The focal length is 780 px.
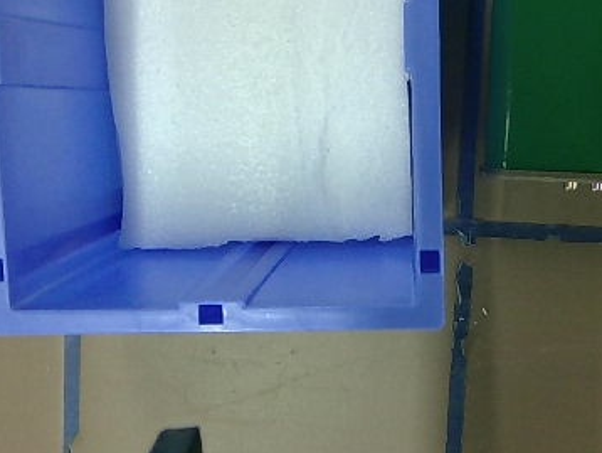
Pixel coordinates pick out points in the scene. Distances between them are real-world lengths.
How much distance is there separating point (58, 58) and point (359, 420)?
27.5cm

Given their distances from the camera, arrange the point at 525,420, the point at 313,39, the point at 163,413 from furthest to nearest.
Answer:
the point at 163,413
the point at 525,420
the point at 313,39

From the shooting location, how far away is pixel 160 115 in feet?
1.454

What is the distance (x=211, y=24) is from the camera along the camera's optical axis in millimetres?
431

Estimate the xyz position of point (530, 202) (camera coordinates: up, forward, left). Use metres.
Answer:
(0.014, 0.456, -0.137)

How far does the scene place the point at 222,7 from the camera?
1.408 feet

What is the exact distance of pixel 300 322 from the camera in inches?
13.41

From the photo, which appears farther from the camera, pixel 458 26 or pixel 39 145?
pixel 458 26

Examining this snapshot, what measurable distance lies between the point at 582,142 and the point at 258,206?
0.180 metres

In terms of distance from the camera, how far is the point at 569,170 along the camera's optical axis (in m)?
0.378

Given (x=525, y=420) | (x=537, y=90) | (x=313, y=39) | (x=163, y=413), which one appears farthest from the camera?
(x=163, y=413)

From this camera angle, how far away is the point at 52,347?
1.684 ft

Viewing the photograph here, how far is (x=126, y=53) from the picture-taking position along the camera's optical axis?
1.444 ft

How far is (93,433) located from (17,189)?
21.2 centimetres

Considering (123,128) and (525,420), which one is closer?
(123,128)

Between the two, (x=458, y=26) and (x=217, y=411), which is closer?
(x=458, y=26)

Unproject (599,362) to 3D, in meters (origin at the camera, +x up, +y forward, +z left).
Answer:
(-0.083, 0.466, -0.181)

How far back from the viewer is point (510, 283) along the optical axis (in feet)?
1.529

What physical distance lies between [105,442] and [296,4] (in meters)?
0.299

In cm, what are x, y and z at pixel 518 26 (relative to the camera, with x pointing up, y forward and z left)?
(9.8, 37.0, -10.7)

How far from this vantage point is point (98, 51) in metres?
0.437

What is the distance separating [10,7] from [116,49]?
8.9 cm

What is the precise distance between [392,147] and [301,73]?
2.56 inches
